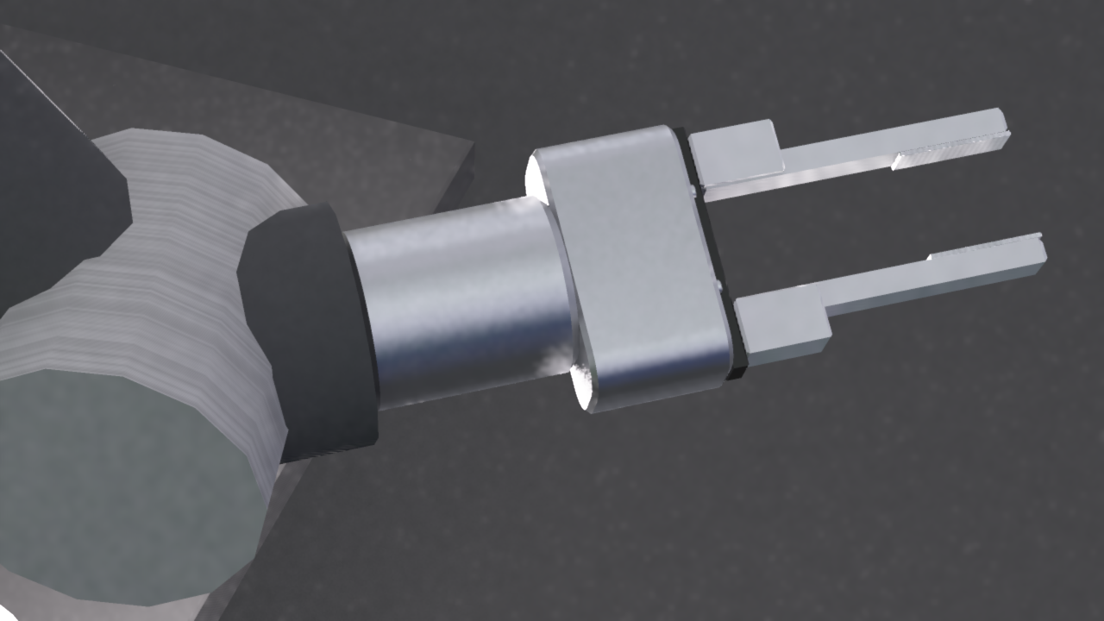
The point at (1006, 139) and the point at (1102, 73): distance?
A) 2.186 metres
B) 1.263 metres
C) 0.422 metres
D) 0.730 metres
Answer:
A
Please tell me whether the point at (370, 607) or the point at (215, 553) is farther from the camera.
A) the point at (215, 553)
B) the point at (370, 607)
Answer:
B
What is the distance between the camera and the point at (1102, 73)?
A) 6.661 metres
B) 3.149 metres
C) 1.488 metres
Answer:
B
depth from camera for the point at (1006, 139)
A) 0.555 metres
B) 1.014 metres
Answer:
B
